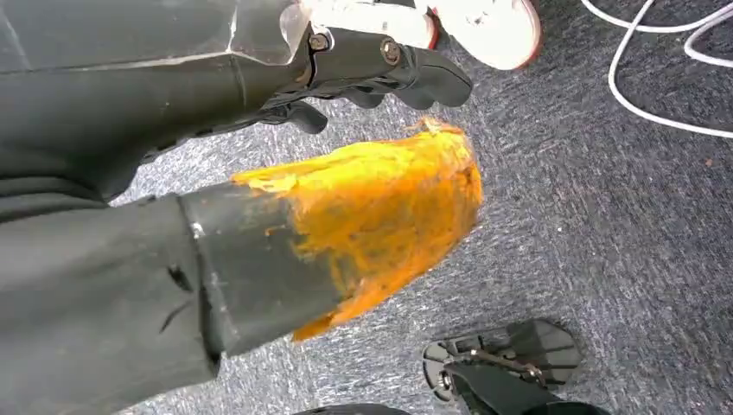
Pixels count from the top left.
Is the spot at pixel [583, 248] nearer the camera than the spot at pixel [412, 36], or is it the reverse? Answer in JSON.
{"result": "spot at pixel [583, 248]"}
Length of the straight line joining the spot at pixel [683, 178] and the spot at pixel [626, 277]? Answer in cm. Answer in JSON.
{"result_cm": 14.5}
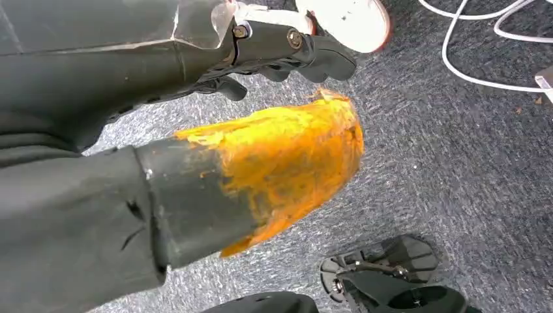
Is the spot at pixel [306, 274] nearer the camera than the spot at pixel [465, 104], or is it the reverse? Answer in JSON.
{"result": "spot at pixel [465, 104]"}
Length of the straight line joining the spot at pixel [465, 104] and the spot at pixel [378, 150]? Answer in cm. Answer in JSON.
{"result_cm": 17.5}
